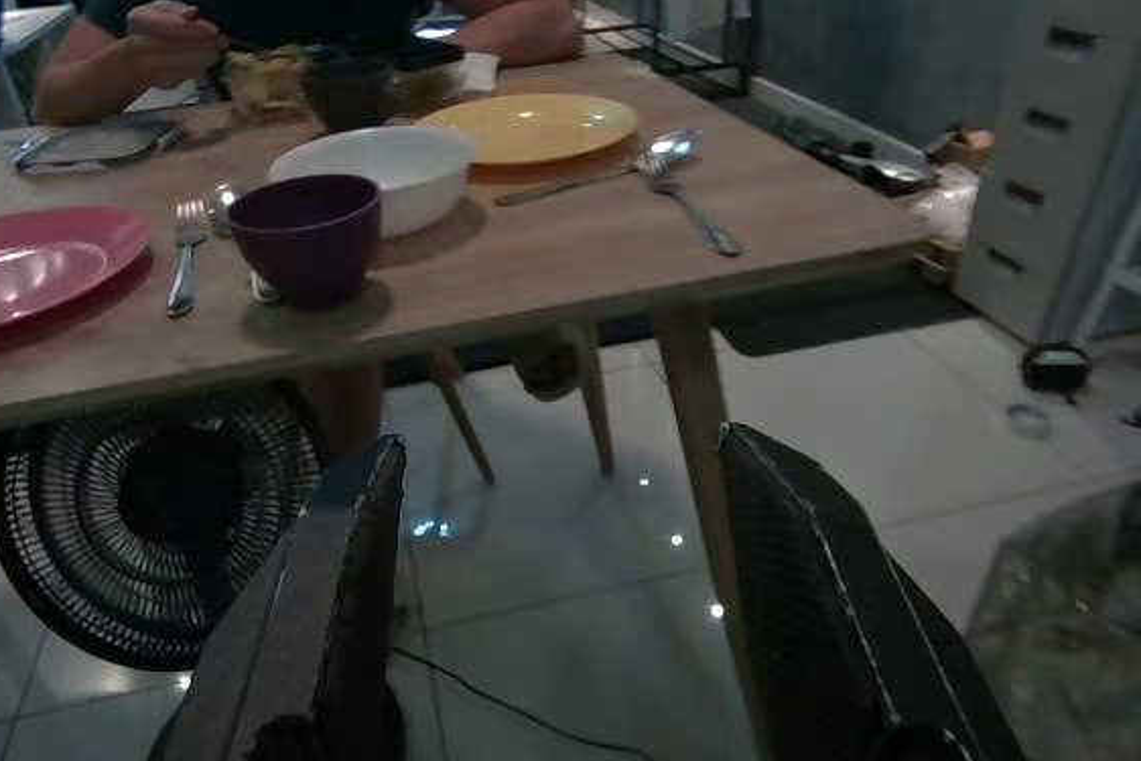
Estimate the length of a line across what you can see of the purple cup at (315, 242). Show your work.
Actual size ≈ 8.6 cm
Edges: (236, 242), (376, 242)
Size in the image = 376 − 236 = 140 px
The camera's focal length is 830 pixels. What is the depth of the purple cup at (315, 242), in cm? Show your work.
Distance = focal length × actual size / size in the image = 830 × 8.6 / 140 = 51.0 cm
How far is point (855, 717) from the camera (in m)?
0.070
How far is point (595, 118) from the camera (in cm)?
81.9
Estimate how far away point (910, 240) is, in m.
0.563
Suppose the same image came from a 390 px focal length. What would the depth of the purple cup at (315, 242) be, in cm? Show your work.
Distance = focal length × actual size / size in the image = 390 × 8.6 / 140 = 24.0 cm
